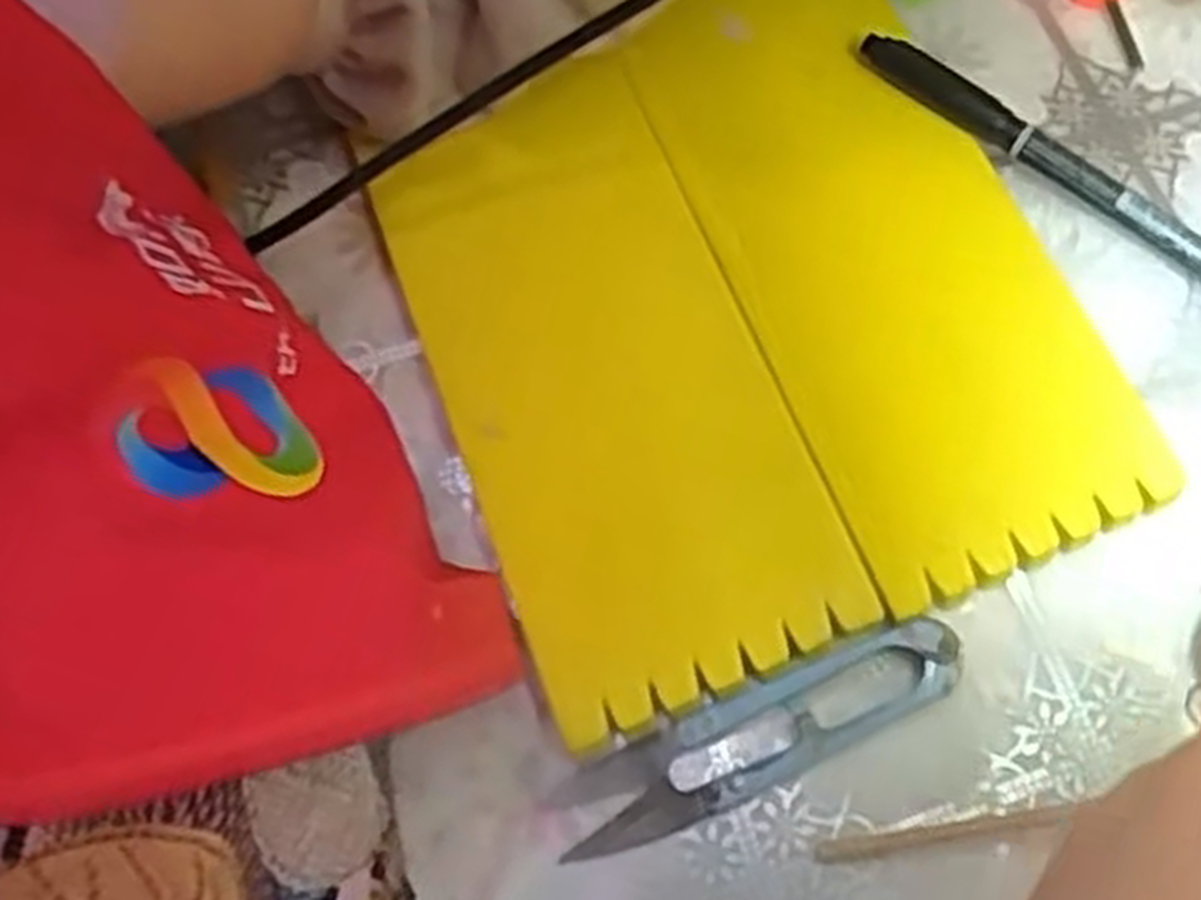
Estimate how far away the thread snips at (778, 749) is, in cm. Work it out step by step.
Endpoints: (561, 857), (959, 663)
True size ≈ 10.3 cm
Size in the image = √((959 − 561)² + (857 − 663)²) = 443 px
Focal length ≈ 1330 px
Depth = focal length × true size ÷ size in the image = 1330 × 10.3 ÷ 443 = 30.9 cm
